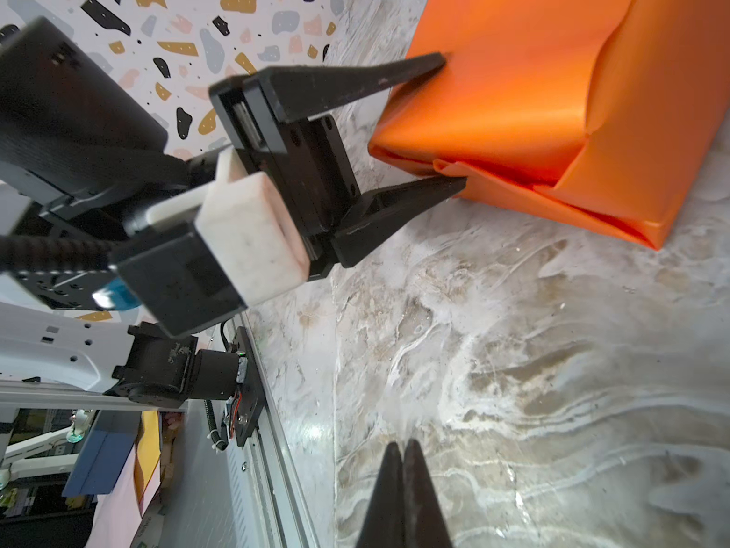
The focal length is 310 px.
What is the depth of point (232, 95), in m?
0.141
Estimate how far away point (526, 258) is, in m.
0.172
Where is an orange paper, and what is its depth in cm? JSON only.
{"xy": [573, 106], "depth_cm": 8.2}
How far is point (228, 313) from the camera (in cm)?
9.7
